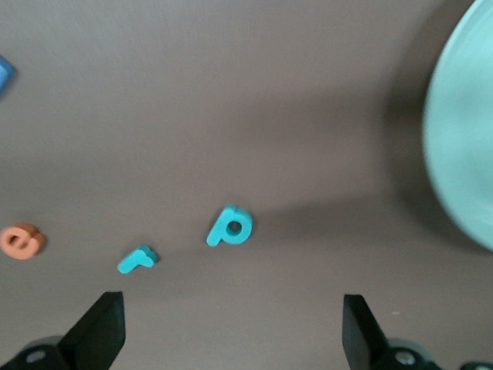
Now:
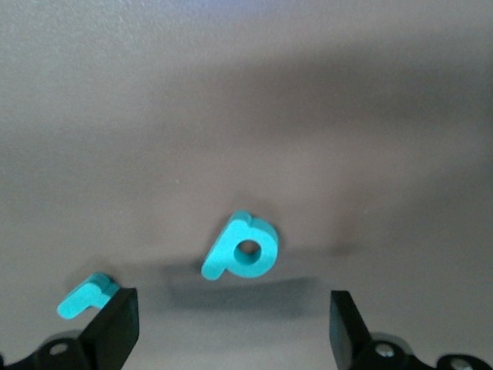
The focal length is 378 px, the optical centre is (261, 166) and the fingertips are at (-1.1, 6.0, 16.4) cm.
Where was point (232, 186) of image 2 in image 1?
[225, 189]
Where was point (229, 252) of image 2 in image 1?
[223, 229]
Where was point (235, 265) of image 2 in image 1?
[227, 236]
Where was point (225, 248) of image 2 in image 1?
[220, 226]
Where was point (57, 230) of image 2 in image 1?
[119, 218]
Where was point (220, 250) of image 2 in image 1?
[217, 228]
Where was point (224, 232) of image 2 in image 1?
[219, 217]
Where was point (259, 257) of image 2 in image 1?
[240, 231]
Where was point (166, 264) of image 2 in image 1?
[186, 237]
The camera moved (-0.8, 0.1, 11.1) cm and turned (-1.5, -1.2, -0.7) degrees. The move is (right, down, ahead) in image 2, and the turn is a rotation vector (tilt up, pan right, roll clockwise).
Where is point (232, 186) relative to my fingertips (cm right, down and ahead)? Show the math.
Same point in image 1: (225, 189)
Lens distortion: small
Corrected for the turn = (225, 189) rotated by (1.5, 1.2, 0.7) degrees = (233, 179)
Disparity in y = 179 − 186 = -7 px, too small to triangulate
Depth ≈ 15.2 cm
Right of the camera = (x − centre x) × depth ÷ focal length = (232 − 261) × 15.2 ÷ 378 = -1.2 cm
Down from the camera = (y − centre y) × depth ÷ focal length = (186 − 166) × 15.2 ÷ 378 = 0.8 cm
From the fingertips = (right, down, depth) − fingertips = (-1.2, 0.8, 15.2) − (-1.1, 6.0, 16.4) = (-0.1, -5.2, -1.2) cm
If I closed now, would that point be between the fingertips? no
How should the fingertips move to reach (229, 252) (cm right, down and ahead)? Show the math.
Same point in image 1: (223, 229)
Lens distortion: small
Corrected for the turn = (223, 229) rotated by (1.5, 1.2, 0.7) degrees = (230, 218)
Disparity in y = 218 − 252 = -34 px
Pixels from centre = 218 − 166 = 52 px
Depth = (focal length × move down − pixels from centre × move ahead) ÷ disparity = (378 × 0.1 − 52 × 11.1) ÷ (-34) = (37.8 − 577.2) ÷ (-34) = -539.4 ÷ (-34) = 15.9 cm
Right of the camera = (x − centre x) × depth ÷ focal length = (229 − 261) × 15.9 ÷ 378 = -1.3 cm
Down from the camera = (y − centre y) × depth ÷ focal length = (252 − 166) × 15.9 ÷ 378 = 3.6 cm
From the fingertips = (right, down, depth) − fingertips = (-1.3, 3.6, 15.9) − (-1.1, 6.0, 16.4) = (-0.2, -2.4, -0.5) cm
If I closed now, would that point be between the fingertips? no
